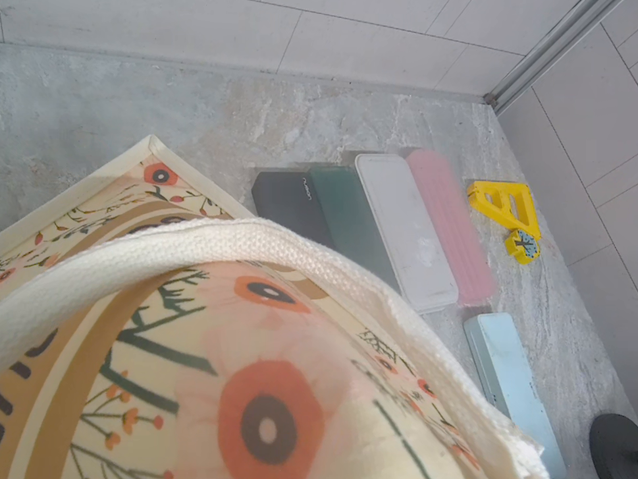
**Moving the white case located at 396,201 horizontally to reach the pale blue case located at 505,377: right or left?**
right

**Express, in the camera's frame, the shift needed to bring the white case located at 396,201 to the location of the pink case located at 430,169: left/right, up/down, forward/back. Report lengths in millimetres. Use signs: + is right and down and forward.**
(64, -56, 60)

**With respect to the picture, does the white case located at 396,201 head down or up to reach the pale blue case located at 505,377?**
down

